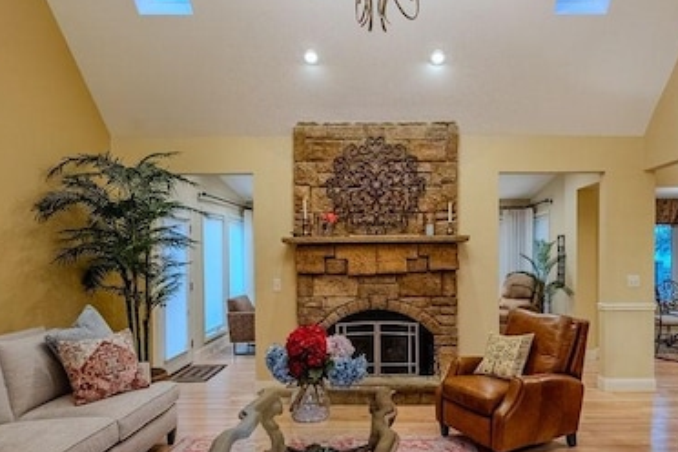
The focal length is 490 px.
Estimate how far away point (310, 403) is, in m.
2.65
